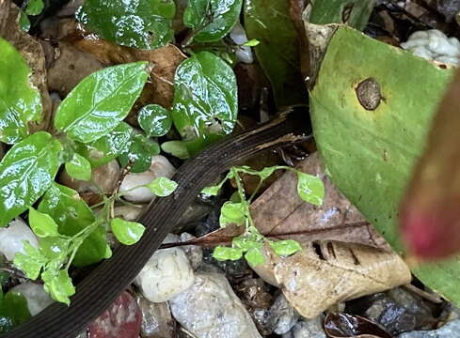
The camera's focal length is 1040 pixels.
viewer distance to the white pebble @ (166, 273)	42 cm
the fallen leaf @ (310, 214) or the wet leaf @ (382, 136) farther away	the fallen leaf
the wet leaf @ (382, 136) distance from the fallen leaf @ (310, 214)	7 cm
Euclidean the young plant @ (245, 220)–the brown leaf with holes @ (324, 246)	5 cm
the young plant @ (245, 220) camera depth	40 cm
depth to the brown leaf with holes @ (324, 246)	44 cm
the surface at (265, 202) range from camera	43 cm
